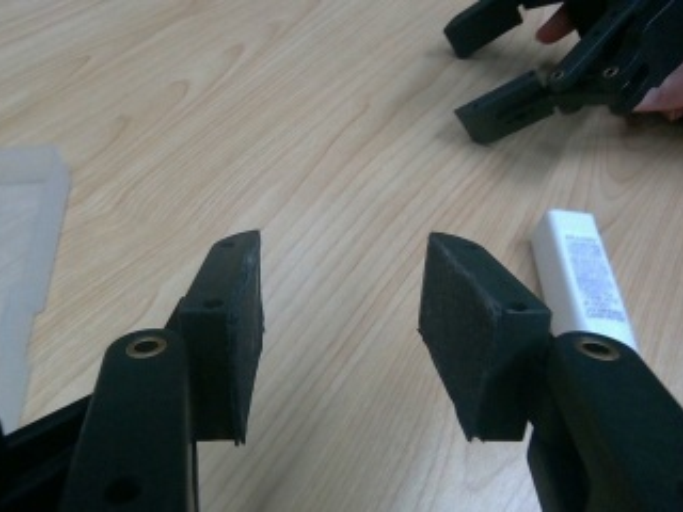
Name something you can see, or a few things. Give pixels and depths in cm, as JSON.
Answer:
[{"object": "white tube", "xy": [583, 276], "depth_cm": 17.7}]

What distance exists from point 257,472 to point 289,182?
0.128m

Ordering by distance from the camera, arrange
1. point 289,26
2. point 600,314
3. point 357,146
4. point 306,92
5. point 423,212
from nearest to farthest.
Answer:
1. point 600,314
2. point 423,212
3. point 357,146
4. point 306,92
5. point 289,26

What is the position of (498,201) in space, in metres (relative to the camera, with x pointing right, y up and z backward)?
(0.073, 0.026, -0.225)

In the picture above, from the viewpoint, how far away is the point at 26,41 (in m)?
0.269

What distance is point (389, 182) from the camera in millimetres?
225

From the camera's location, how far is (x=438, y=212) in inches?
8.56

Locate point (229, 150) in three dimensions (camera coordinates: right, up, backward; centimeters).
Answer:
(-5.6, 5.3, -22.8)

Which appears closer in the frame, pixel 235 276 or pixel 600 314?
pixel 235 276

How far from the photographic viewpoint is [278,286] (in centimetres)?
18.5

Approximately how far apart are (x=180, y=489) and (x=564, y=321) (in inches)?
6.33

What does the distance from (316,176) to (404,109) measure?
7.3 cm

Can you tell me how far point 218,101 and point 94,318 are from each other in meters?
0.139

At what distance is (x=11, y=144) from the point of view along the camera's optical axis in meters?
0.217

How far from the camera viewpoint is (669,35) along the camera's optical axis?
20.0cm

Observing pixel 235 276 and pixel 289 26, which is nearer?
pixel 235 276

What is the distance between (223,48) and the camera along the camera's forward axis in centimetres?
28.1

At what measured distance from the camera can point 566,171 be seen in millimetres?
242
